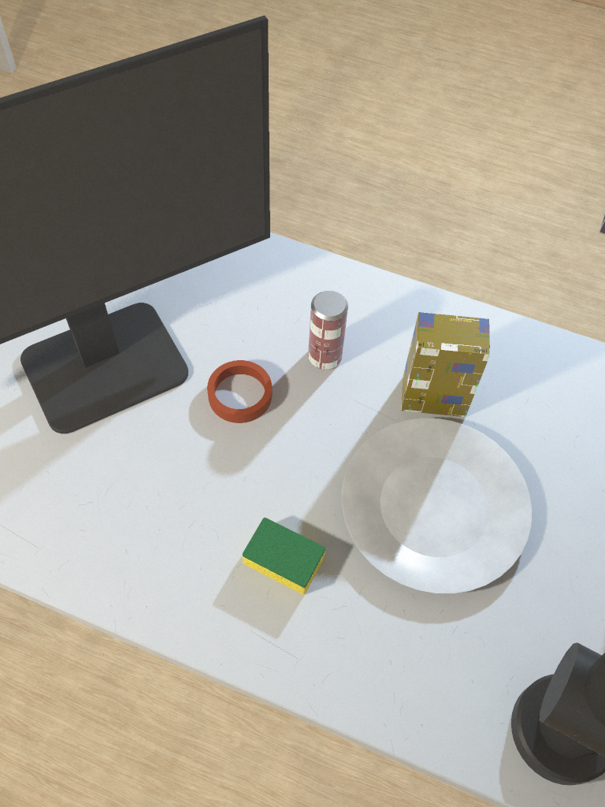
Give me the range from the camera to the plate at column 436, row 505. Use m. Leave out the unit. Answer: 1.152
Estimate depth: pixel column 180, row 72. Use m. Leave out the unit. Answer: 0.904
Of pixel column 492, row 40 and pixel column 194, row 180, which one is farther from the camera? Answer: pixel column 492, row 40
